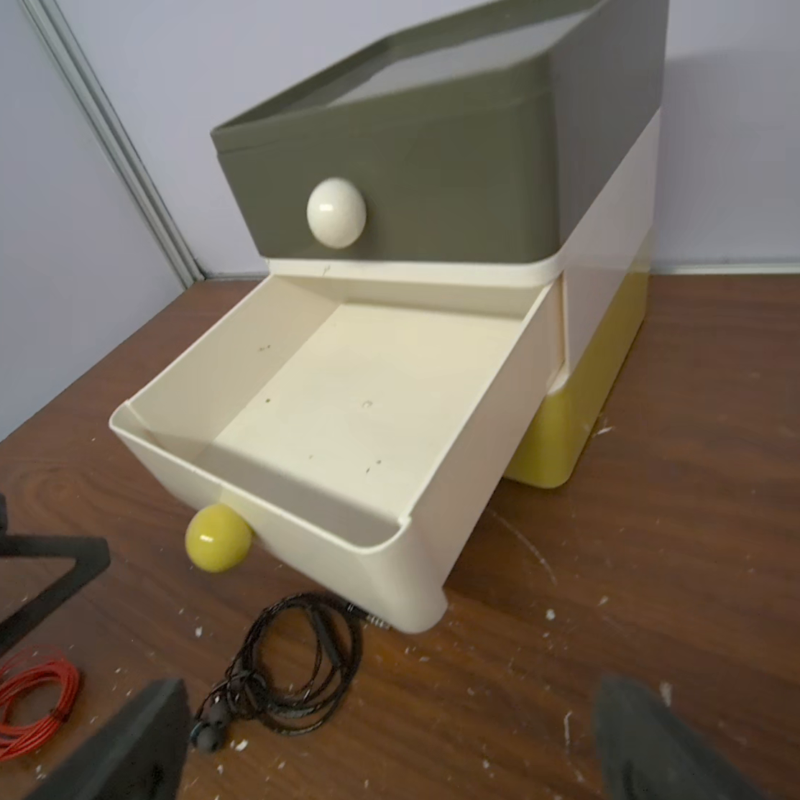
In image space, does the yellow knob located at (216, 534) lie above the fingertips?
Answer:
Yes.
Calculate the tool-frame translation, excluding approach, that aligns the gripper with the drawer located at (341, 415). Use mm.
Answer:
The in-plane displacement from the gripper axis to the drawer located at (341, 415) amounts to 20 millimeters left and 35 millimeters down.
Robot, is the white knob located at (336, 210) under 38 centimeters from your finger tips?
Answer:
Yes
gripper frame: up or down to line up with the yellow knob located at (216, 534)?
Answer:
In the end effector's frame, pointing straight at the yellow knob located at (216, 534) requires the gripper to move down.
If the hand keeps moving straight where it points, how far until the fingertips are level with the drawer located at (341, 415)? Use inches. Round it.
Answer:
8 inches along the approach axis.
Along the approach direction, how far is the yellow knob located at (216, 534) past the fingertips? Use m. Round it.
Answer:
0.11 meters.
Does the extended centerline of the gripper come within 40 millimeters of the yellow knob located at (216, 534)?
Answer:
No
